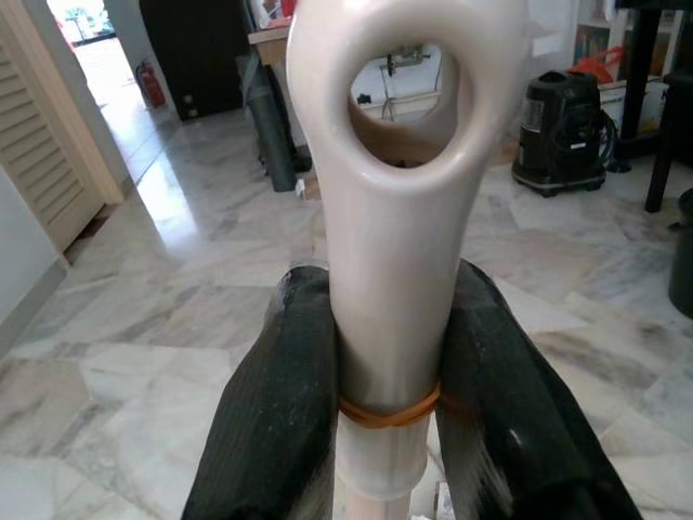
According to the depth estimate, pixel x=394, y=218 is 2.4 inches from the camera.
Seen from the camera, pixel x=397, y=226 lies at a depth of 2.4 inches.
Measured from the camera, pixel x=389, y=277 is 2.5 inches away.
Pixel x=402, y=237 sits 2.4 inches from the camera.
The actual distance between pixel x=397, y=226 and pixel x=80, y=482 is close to 48.2 inches.
